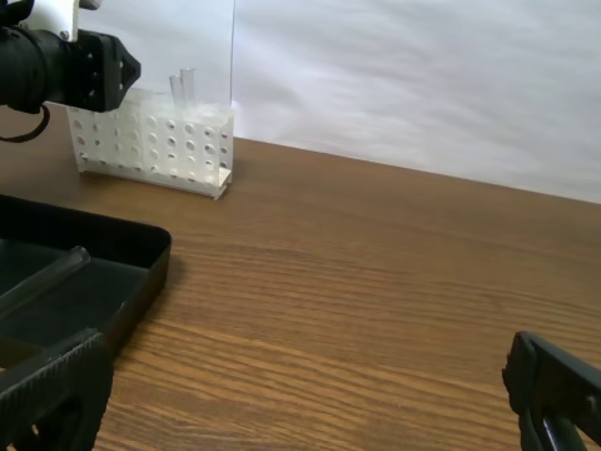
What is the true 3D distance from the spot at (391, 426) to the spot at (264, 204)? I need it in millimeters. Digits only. 291
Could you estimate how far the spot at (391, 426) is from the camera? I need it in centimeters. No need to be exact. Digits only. 27
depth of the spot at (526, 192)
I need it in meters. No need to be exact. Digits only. 0.62
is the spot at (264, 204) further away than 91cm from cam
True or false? False.
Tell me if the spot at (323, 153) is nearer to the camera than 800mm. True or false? True.
